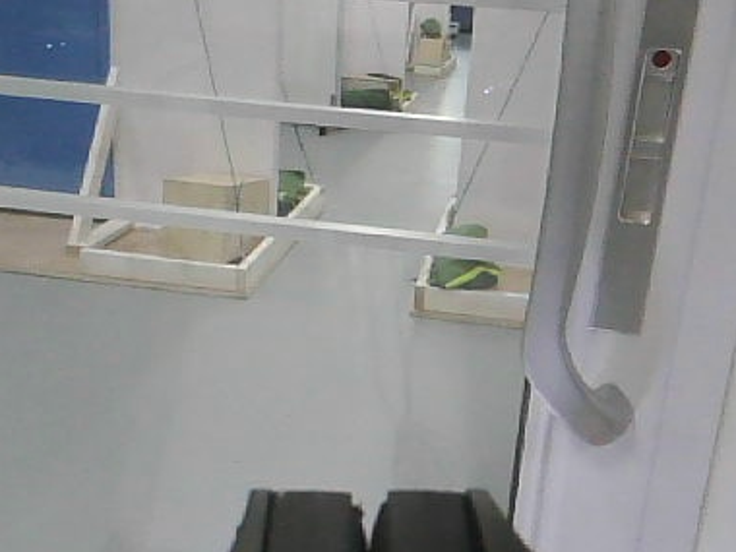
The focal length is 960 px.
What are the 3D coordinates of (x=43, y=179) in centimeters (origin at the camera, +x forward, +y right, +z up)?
(59.4, -19.9, 5.9)

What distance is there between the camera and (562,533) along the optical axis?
0.605 metres

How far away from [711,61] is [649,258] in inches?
4.22

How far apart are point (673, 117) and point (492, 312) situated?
0.152m

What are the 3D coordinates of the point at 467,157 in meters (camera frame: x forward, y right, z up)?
(0.547, 0.056, 0.067)

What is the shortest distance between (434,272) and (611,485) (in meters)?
0.172

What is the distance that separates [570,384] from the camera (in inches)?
20.42

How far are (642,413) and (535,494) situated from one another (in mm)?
85

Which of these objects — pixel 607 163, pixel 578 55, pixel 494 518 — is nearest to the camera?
pixel 494 518

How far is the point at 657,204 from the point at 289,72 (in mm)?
216

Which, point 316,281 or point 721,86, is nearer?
point 721,86

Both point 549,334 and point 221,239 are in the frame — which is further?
point 221,239

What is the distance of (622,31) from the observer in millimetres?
500

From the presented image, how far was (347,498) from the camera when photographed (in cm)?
11.1

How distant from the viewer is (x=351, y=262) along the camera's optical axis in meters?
0.576

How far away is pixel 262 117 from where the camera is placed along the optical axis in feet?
1.818

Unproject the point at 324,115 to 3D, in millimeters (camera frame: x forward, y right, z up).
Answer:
(547, -25, 91)

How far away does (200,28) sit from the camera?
54.9 cm

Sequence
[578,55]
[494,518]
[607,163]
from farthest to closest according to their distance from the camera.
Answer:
[607,163]
[578,55]
[494,518]

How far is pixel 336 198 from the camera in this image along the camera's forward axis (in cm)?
56.5

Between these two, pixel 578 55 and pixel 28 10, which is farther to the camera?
pixel 28 10

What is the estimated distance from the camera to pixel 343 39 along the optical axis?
0.536m
